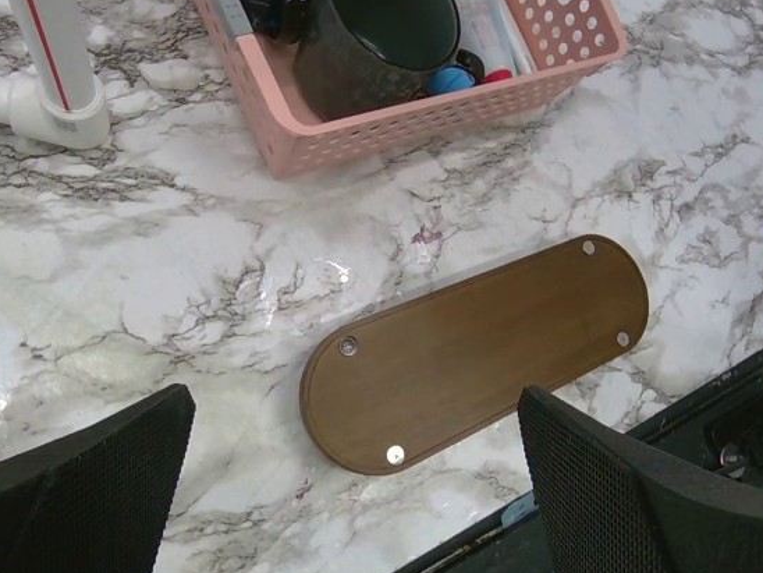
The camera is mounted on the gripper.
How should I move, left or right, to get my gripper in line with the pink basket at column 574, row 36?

right

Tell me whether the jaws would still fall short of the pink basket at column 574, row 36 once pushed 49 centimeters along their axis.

nope

